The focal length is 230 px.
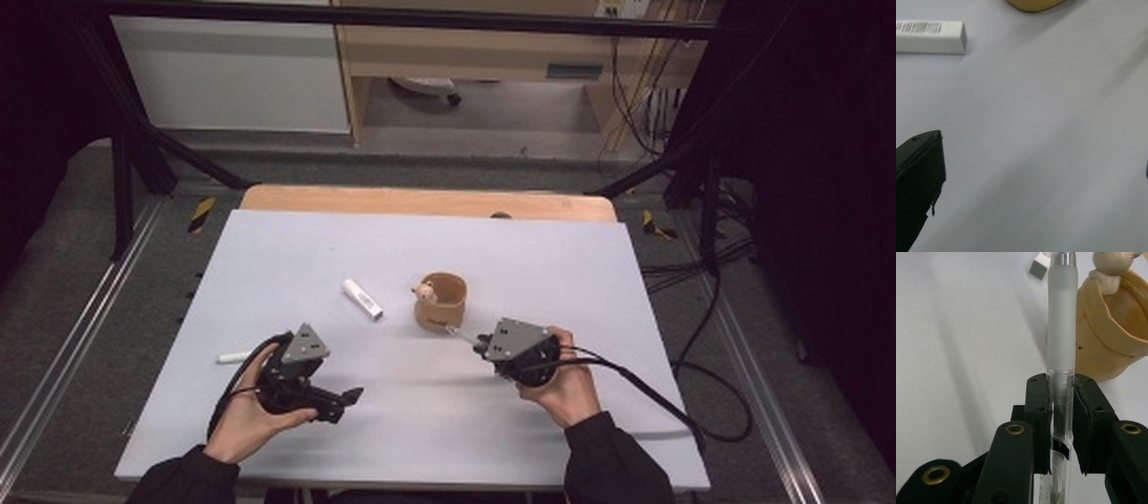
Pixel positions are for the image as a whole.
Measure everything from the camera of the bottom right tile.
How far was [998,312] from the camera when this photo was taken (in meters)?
0.22

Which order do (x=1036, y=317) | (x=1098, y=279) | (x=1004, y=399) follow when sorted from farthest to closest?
(x=1036, y=317), (x=1004, y=399), (x=1098, y=279)

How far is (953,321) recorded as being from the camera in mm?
200

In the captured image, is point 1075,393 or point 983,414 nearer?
point 1075,393

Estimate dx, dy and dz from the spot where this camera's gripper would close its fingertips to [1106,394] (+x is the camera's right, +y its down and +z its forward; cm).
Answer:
(6.6, 1.0, 10.7)

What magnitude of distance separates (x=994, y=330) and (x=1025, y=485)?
176 mm

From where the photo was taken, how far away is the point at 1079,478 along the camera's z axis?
0.17 meters

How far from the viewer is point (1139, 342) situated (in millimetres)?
147

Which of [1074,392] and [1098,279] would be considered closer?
[1074,392]

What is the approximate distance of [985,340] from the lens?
7.95 inches

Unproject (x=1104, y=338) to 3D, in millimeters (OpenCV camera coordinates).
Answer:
(58, -28, 157)

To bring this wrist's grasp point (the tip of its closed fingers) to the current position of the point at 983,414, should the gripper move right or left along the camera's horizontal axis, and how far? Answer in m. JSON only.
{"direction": "left", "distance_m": 0.046}

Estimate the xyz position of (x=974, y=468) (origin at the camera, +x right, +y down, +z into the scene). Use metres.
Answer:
(-0.013, 0.025, 0.064)

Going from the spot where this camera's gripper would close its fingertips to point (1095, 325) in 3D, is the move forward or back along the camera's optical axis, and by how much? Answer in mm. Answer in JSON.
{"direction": "forward", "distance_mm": 48}

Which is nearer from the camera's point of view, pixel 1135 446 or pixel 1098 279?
pixel 1135 446

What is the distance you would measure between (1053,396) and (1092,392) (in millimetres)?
15

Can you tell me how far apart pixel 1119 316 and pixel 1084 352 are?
0.06 m

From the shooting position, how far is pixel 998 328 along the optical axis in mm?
213

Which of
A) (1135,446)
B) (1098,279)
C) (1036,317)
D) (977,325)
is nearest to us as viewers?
(1135,446)

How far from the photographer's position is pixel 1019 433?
0.219ft

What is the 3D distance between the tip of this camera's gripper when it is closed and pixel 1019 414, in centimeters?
3.4

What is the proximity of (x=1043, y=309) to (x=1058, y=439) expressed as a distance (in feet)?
0.61

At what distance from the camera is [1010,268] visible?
0.26 metres

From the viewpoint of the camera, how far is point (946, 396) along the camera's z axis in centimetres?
17.0

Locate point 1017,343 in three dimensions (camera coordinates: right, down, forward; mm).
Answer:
(-4, -31, 211)

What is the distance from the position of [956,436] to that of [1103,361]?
0.12m
